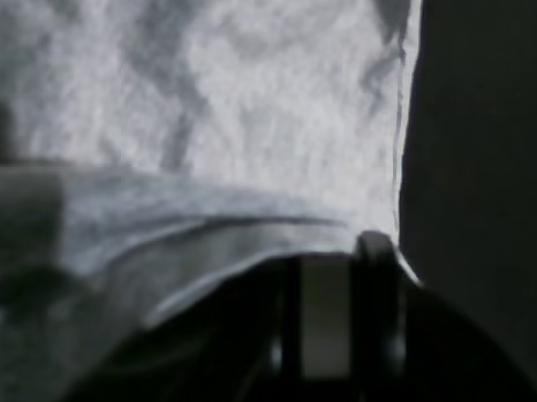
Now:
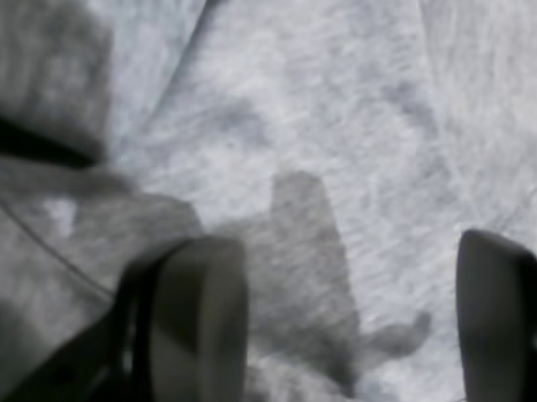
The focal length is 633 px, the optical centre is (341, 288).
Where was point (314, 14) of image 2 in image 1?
[142, 108]
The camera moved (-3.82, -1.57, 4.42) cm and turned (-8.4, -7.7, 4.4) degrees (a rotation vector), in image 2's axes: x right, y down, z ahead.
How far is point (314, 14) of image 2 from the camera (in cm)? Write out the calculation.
Match in image 1: (142, 108)
Lens distortion: small
With the camera's turn undone = (142, 108) rotated by (8.4, 7.7, -4.4) degrees = (208, 24)
Shift in x = 208 - 314 = -106 px
Pixels from centre = 208 - 341 = -133 px
Depth = (focal length * move right - pixels from centre * move ahead) / shift = (633 * (-3.82) - (-133) * 4.42) / (-106) = (-2418.06 - (-587.86)) / (-106) = -1830.2 / (-106) = 17.3 cm
